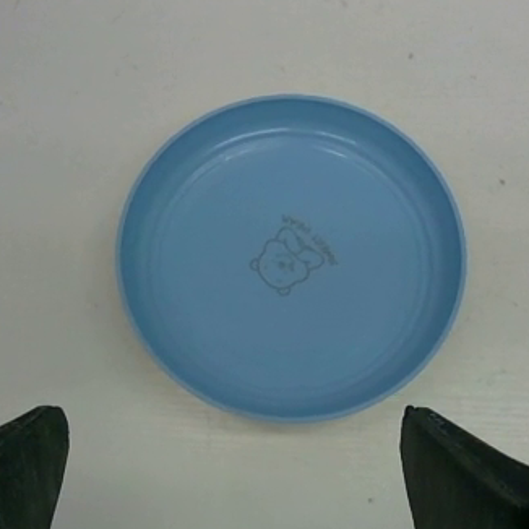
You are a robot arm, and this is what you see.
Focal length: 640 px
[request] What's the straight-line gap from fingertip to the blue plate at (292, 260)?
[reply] 10.1 inches
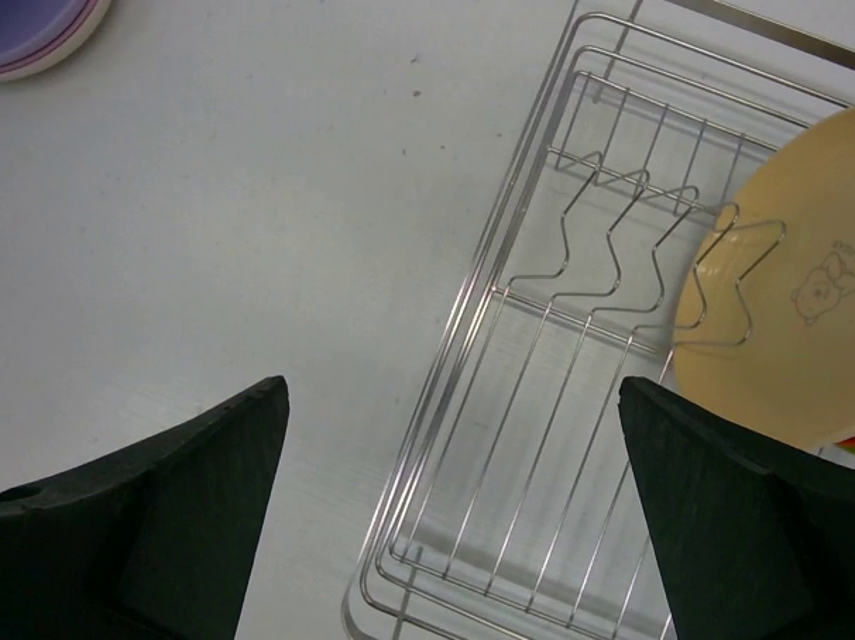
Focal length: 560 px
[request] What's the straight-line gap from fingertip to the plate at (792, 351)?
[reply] 9.7 inches
